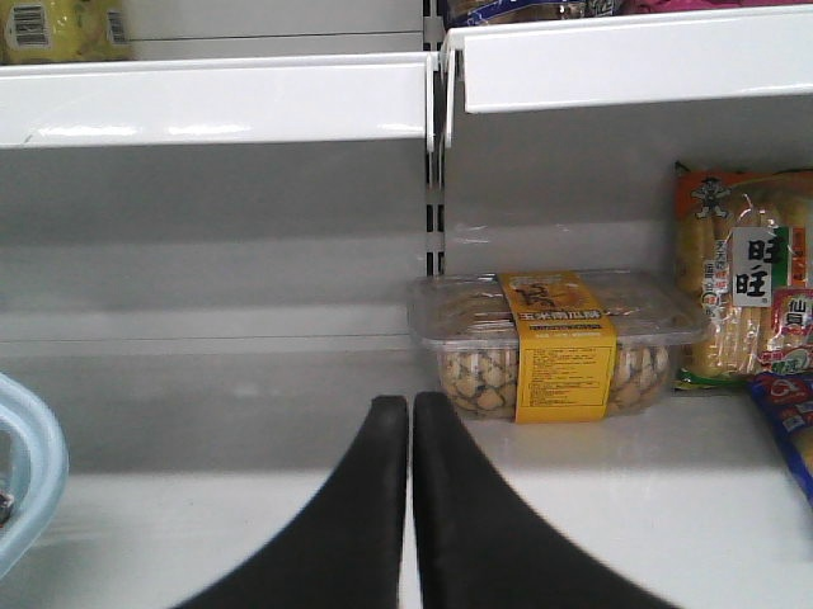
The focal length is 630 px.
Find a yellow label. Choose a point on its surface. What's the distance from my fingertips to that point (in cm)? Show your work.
Where the fingertips would meet: at (405, 440), depth ~ 12.0 cm
Yellow label: at (565, 330), depth ~ 48.7 cm
Forward = object depth - fingertip depth = 48.7 - 12.0 = 36.7 cm
Right of the fingertips ~ 12.4 cm
Down from the fingertips ~ 0.6 cm
Total distance = sqrt(forward**2 + right**2 + down**2) = sqrt(36.7**2 + 12.4**2 + 0.6**2) = 38.7 cm
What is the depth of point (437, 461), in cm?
9.0
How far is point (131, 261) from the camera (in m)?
0.645
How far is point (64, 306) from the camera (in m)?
0.667
